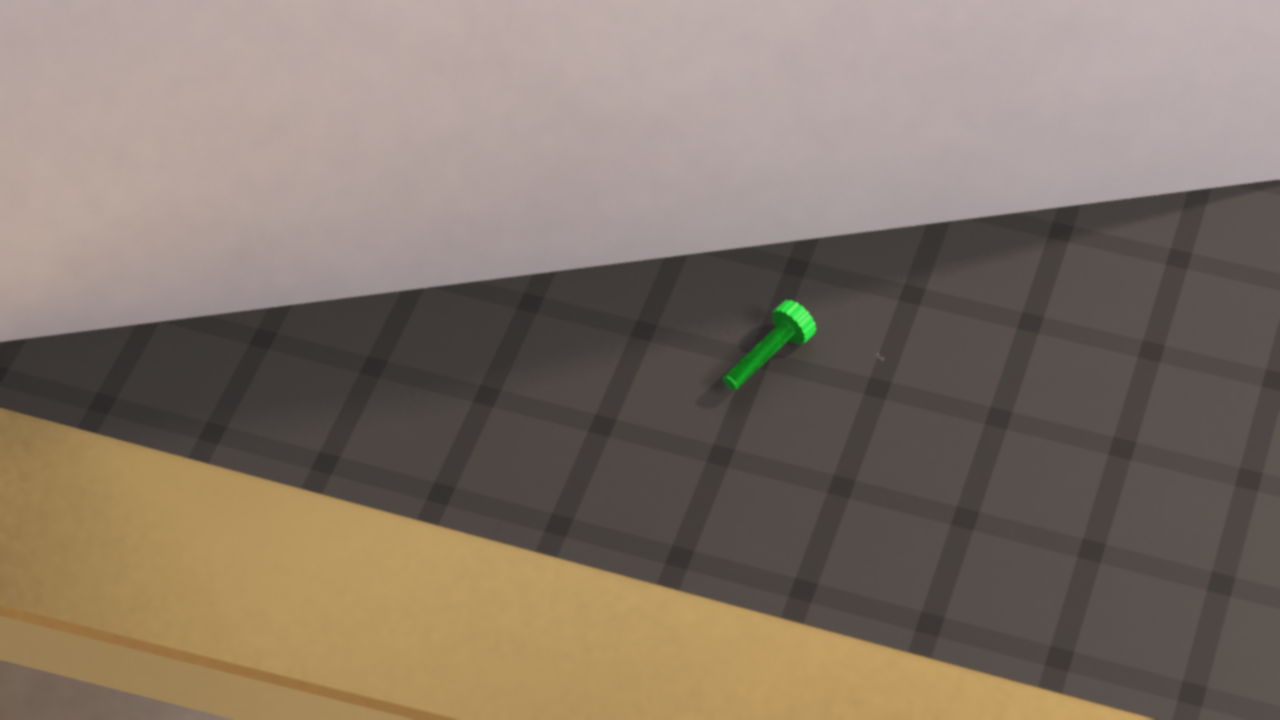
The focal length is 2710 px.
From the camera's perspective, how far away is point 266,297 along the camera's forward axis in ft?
2.475

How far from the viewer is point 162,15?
0.664m

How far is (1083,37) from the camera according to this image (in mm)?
708

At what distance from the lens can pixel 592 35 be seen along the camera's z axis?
687mm

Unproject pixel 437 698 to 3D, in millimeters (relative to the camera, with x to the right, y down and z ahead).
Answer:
(-51, 85, 680)

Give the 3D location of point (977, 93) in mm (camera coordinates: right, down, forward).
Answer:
(90, -71, 721)

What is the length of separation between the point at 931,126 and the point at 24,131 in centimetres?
23.9

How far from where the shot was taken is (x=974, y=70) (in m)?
0.714

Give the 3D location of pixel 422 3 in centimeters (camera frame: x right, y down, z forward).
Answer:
(-5.4, -8.8, 67.1)

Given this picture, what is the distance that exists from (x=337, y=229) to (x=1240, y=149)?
25.0 cm

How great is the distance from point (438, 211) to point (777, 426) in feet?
0.356

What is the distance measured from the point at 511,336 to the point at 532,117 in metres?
0.069

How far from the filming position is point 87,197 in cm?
71.3

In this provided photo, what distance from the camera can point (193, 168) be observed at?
0.709m

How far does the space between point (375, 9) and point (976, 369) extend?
190mm

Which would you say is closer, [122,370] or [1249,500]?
[1249,500]

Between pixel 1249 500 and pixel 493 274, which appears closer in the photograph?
pixel 1249 500

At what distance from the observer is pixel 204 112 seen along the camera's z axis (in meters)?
0.692

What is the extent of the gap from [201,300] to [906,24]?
21.0cm

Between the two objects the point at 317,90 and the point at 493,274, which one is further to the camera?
the point at 493,274

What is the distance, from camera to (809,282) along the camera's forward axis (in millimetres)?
752
